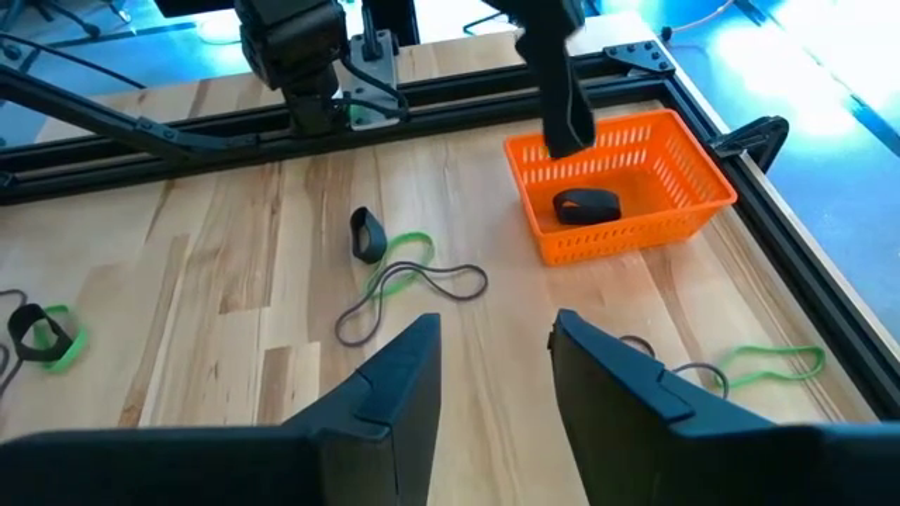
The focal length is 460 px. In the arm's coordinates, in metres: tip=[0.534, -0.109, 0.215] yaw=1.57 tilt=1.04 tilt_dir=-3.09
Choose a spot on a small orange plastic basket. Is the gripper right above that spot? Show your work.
Small orange plastic basket: pixel (622, 184)
Going straight down, the gripper lands at: (507, 505)
Offset right in the image ≈ 0.121 m
Offset up in the image ≈ 0.257 m
Image right, in the arm's axes = (cos(yaw), sin(yaw)) = (cos(1.57), sin(1.57)) = (0.001, 1.000)
Image up, in the arm's axes = (-sin(yaw), cos(yaw)) = (-1.000, 0.001)
Move = offset right * image right + offset up * image up = 0.121 * (0.001, 1.000) + 0.257 * (-1.000, 0.001) = (-0.257, 0.121) m
New position = tip + move = (0.534, -0.109) + (-0.257, 0.121) = (0.277, 0.012) m
Distance to move = sqrt((-0.257)^2 + 0.121^2) = 0.284 m
Lined up (within 0.02 m)? 0.284 >= 0.02, so no
